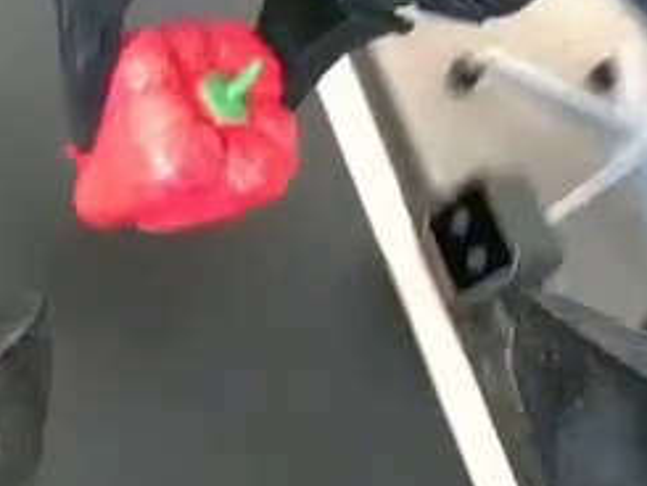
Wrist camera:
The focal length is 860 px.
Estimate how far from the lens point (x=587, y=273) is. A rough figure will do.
151 cm

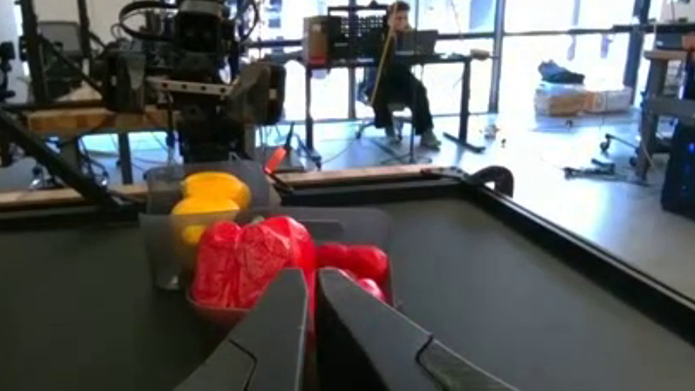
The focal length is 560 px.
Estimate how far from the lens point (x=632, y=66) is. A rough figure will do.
417 cm

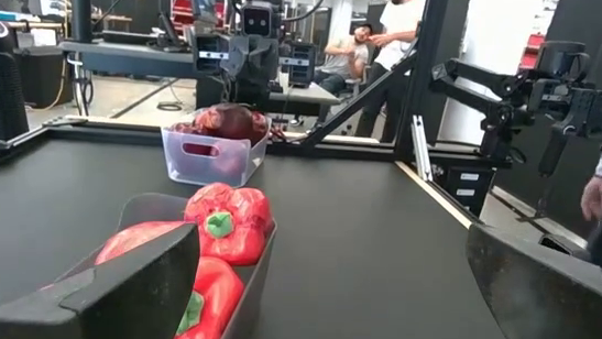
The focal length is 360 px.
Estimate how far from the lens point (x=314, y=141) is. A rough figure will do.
77 cm

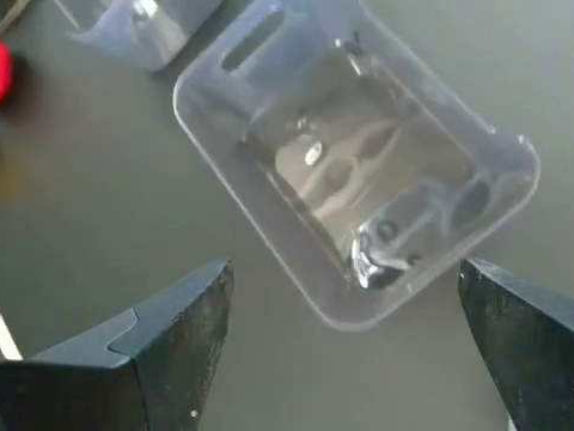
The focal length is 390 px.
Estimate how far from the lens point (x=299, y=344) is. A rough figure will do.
33 cm

